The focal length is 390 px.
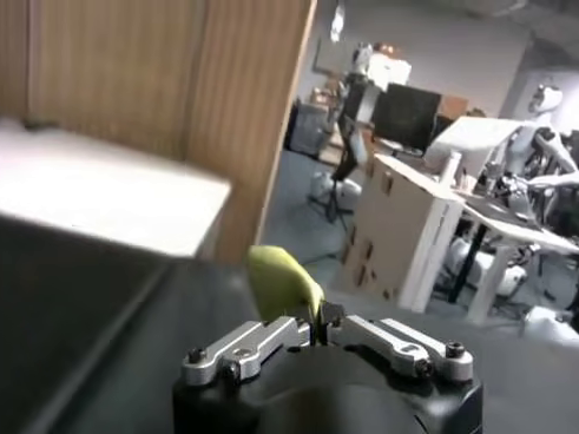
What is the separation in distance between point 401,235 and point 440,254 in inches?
6.60

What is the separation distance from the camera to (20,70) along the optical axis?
4.238 feet

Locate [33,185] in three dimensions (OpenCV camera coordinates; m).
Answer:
(-0.634, -0.077, 0.971)

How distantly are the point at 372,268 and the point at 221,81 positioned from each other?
3.276 feet

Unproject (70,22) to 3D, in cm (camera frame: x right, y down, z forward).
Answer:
(-69.2, -61.2, 123.4)

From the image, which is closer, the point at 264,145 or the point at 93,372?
the point at 93,372

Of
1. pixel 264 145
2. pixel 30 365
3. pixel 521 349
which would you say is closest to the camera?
pixel 30 365

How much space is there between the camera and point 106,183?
108.4 centimetres

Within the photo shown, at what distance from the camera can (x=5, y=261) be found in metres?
0.627

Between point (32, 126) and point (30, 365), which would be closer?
point (30, 365)

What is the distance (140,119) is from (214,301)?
3.090ft

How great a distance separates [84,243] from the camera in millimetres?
718

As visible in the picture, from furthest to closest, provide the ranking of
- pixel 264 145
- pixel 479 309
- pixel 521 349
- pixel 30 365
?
pixel 479 309 → pixel 264 145 → pixel 521 349 → pixel 30 365

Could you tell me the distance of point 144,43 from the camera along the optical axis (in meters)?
1.261

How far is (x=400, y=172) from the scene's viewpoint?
152.7 cm

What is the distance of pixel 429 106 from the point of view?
88.24 inches

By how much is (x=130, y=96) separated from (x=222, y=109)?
0.353 metres

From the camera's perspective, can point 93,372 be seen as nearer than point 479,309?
Yes

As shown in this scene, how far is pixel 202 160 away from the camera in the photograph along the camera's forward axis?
1.312m

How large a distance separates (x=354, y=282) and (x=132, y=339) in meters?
1.517

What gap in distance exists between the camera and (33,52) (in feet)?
4.146

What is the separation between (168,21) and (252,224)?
70.3 centimetres

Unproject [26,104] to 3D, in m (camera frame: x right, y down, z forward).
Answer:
(-0.887, -0.379, 1.321)
